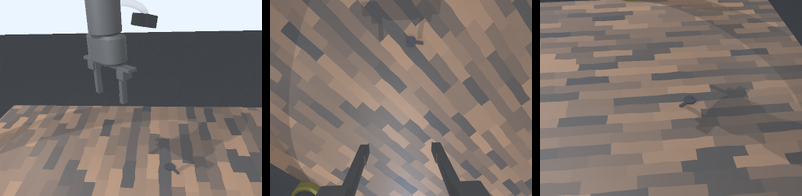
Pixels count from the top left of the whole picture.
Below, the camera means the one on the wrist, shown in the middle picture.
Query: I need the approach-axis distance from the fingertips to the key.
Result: 212 mm
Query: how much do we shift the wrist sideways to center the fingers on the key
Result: 33 mm right
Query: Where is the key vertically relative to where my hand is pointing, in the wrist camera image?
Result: 130 mm up
